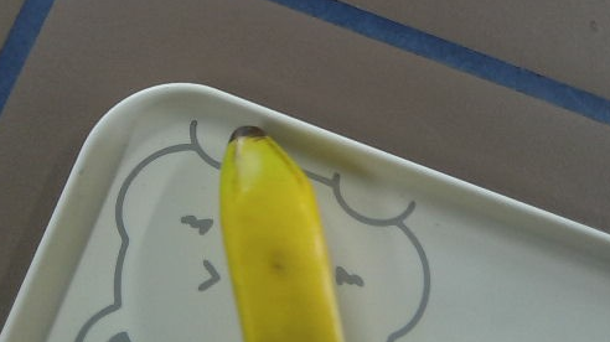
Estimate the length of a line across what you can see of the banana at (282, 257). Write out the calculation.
Real span ≈ 3.0 cm
Edges: (228, 267), (327, 249)
Apparent span = √((327 − 228)² + (267 − 249)²) = 101 px
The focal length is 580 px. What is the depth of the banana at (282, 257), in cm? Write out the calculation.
Depth = focal length × real span / apparent span = 580 × 3.0 / 101 = 17.2 cm
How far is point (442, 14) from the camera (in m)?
0.226
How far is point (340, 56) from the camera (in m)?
0.219
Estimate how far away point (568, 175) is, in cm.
21.7
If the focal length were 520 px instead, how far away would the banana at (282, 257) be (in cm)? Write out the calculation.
Depth = focal length × real span / apparent span = 520 × 3.0 / 101 = 15.4 cm
